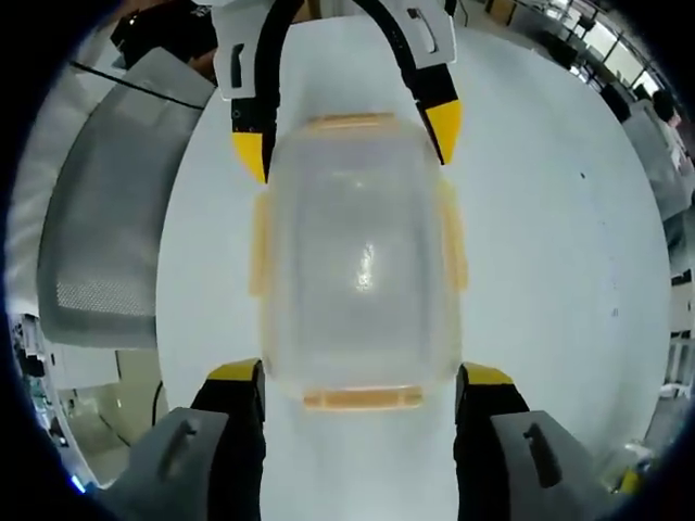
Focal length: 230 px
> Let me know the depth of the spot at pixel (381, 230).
Somewhere near 6.7 in.
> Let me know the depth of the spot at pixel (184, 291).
Somewhere near 7.6 in.
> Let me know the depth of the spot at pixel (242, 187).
Somewhere near 8.3 in.
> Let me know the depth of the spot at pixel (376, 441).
Somewhere near 6.3 in.
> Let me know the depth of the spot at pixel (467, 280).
Somewhere near 7.2 in.
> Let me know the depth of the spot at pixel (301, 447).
Somewhere near 6.3 in.
